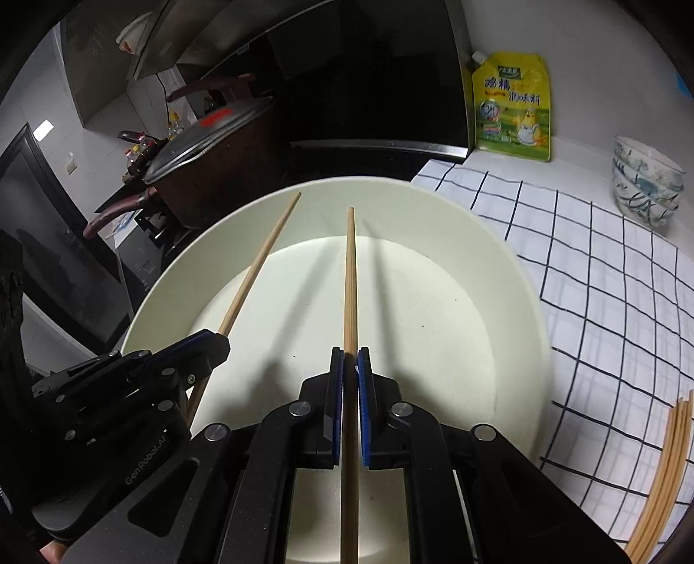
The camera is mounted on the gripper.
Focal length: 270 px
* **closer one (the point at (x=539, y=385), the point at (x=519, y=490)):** the point at (x=519, y=490)
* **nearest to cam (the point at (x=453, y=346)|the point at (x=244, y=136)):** the point at (x=453, y=346)
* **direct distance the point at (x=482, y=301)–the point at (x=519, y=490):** 12.6 cm
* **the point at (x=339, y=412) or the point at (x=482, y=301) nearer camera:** the point at (x=339, y=412)
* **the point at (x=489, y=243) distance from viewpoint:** 13.1 cm
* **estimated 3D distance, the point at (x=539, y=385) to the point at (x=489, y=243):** 8.1 cm
